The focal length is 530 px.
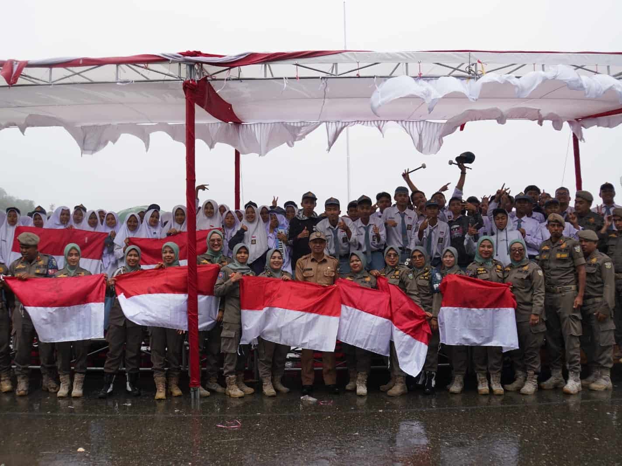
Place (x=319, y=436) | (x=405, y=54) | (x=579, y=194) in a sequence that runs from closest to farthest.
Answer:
1. (x=319, y=436)
2. (x=405, y=54)
3. (x=579, y=194)

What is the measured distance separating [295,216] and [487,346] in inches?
130

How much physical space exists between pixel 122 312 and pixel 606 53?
6.79m

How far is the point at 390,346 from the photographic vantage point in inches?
261

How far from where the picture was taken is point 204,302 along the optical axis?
6.60m

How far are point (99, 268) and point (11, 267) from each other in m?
1.75

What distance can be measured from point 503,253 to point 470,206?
85 centimetres

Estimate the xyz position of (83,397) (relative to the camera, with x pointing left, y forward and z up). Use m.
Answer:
(2.77, 6.50, -2.01)

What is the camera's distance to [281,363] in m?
6.78

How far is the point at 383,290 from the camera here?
6.72 meters

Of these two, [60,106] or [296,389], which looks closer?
[296,389]

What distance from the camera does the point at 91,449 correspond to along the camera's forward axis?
15.7 feet

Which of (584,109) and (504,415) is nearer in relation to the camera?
(504,415)

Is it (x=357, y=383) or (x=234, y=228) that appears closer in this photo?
(x=357, y=383)

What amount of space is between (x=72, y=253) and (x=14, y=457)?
287 centimetres

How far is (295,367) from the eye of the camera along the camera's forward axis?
794 centimetres

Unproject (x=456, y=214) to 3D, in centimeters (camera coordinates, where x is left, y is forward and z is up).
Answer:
(-219, 796, 28)

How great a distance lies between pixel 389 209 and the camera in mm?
8085

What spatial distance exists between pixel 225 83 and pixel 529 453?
5657mm

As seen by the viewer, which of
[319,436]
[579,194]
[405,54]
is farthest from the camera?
[579,194]

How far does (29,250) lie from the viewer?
270 inches

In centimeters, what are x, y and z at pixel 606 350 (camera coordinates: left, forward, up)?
(-369, 660, -146)

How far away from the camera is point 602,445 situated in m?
4.75
